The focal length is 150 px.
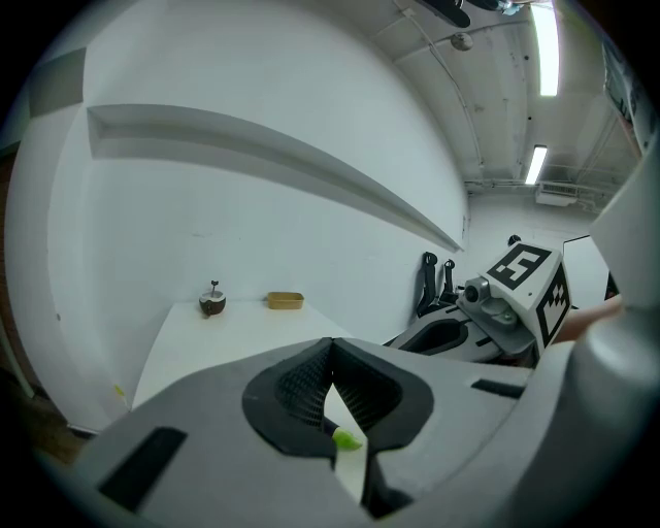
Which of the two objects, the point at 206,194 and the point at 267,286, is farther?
the point at 267,286

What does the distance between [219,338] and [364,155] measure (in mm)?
1077

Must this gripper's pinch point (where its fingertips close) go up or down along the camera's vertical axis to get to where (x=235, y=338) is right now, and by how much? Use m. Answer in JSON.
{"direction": "down", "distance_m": 0.175}

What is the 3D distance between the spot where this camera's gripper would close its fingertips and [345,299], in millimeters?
995

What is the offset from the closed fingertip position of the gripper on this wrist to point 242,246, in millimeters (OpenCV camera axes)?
(-398, -123, 527)

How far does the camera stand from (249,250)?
654 mm

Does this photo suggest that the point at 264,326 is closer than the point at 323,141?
Yes

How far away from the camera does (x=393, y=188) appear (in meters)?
0.991

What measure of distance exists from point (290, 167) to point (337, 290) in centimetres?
77.3

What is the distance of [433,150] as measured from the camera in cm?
144.5

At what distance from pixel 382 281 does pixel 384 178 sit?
0.821 meters

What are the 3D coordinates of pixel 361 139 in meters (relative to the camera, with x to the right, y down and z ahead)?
(0.177, -0.713, 0.757)

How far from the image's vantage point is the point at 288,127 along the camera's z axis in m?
0.512

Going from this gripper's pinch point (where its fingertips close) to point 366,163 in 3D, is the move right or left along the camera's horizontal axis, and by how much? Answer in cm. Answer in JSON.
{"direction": "right", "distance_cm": 19.9}

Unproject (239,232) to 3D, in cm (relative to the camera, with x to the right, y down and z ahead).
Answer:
(-39.7, -13.2, 61.9)

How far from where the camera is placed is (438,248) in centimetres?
221.3

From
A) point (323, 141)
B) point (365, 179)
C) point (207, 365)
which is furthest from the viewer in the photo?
point (365, 179)

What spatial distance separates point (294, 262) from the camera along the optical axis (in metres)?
0.799

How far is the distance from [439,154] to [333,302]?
233.0 centimetres

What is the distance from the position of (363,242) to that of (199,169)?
1026 millimetres

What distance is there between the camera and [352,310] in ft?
3.753

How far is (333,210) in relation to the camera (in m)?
0.899

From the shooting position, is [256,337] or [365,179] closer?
[256,337]

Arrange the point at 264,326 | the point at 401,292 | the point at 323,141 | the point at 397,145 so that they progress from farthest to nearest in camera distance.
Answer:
the point at 401,292, the point at 397,145, the point at 323,141, the point at 264,326

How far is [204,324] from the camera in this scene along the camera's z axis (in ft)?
1.365

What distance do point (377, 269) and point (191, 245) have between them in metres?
1.220

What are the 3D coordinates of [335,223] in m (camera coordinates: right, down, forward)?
(0.029, -0.238, 0.921)
